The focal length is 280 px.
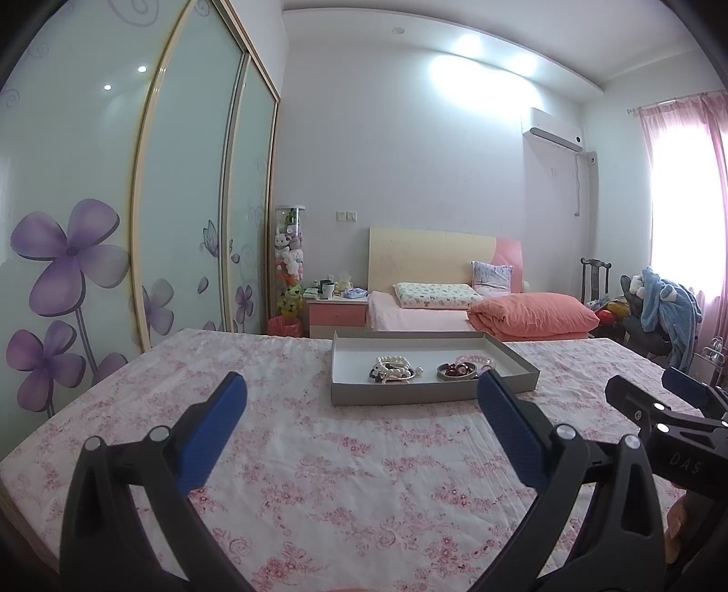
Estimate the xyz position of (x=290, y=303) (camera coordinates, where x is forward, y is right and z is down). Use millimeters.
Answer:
(2209, -584, 52)

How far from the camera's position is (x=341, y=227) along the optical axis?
2351mm

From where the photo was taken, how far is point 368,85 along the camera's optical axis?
6.826ft

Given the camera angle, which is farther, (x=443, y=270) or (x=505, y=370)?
(x=443, y=270)

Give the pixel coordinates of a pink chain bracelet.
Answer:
(477, 360)

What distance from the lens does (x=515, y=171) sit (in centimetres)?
229.8

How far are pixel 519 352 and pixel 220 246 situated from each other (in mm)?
1559

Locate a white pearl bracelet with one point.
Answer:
[392, 368]

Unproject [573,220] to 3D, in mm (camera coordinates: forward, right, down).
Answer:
(2420, 2371, -863)

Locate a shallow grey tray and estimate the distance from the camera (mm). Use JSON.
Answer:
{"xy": [423, 395], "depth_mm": 353}

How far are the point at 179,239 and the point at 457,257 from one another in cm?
211.6

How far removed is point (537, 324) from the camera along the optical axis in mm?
1216

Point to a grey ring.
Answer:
(457,370)

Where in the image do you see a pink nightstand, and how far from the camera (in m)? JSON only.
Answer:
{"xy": [336, 314], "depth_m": 2.116}

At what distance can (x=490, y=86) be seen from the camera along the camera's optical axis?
2.09 metres

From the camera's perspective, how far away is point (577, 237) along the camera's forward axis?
2460 mm

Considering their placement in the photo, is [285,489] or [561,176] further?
[561,176]

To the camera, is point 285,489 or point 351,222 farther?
point 351,222

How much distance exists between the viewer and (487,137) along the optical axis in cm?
222.0

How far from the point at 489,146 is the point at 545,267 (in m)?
1.38

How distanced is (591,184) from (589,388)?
11.119 feet

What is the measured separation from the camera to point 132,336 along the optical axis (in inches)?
27.25
